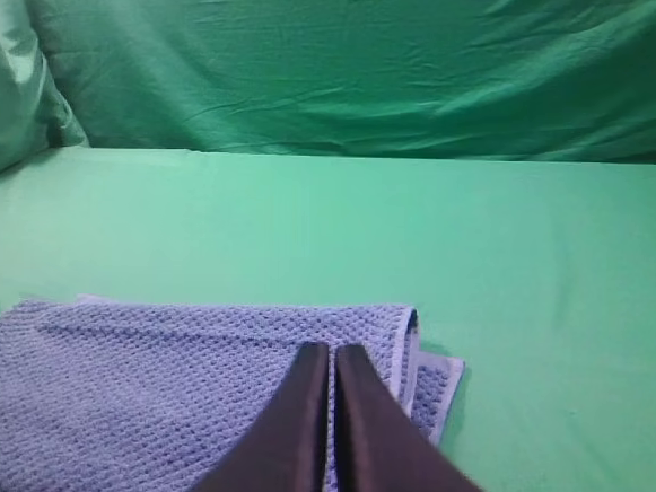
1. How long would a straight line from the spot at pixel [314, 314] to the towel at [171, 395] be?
12.9 centimetres
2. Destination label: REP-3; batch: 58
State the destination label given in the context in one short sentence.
The destination label is REP-3.
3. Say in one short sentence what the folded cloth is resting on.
The folded cloth is resting on a flat green surface.
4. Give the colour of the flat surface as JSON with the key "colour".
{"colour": "green"}
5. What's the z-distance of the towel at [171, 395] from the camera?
49.2 centimetres
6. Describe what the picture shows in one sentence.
A loosely folded, light purple-blue cloth lies on a green surface in front of a green fabric backdrop, with dark gripper fingers reaching in from the bottom edge.
